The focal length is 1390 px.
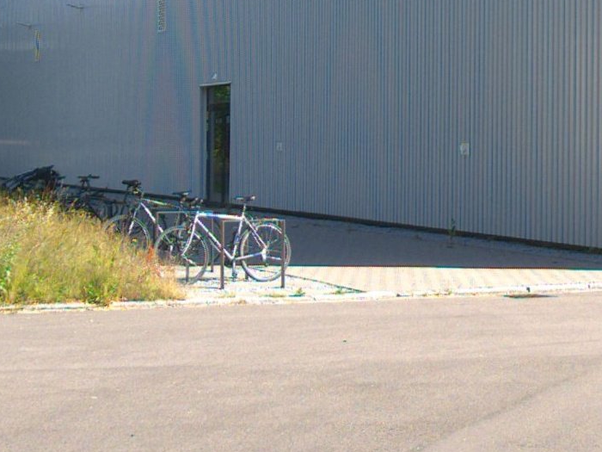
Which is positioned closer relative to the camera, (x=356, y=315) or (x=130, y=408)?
(x=130, y=408)

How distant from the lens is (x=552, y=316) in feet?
43.0

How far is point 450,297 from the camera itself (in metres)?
15.4

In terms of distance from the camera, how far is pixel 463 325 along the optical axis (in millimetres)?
12311

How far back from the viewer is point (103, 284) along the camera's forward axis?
1436cm

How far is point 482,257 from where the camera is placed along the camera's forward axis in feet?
66.2

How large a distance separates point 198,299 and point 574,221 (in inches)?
315

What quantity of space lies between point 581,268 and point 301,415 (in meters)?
11.2

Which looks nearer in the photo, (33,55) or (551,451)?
(551,451)

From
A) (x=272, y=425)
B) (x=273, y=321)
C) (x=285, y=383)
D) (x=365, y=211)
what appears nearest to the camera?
(x=272, y=425)

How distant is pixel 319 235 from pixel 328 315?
11859 mm

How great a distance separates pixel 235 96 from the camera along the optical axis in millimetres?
33956

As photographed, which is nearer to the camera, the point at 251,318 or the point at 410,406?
the point at 410,406

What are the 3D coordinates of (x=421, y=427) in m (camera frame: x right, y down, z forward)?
(0.66, 1.04, 7.59)

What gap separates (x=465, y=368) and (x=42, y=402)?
9.45 ft

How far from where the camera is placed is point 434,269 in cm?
1818

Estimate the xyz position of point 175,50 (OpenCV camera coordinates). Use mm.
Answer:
(-3443, -4609, 38302)

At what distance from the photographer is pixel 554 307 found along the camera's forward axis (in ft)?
45.9

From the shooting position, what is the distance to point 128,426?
296 inches

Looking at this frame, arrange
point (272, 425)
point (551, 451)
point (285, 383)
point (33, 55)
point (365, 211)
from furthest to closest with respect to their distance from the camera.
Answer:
point (33, 55)
point (365, 211)
point (285, 383)
point (272, 425)
point (551, 451)

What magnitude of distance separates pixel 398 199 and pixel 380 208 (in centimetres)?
76

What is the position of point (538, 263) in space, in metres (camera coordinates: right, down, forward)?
(3.29, 0.49, 19.14)

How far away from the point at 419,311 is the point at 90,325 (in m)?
3.22
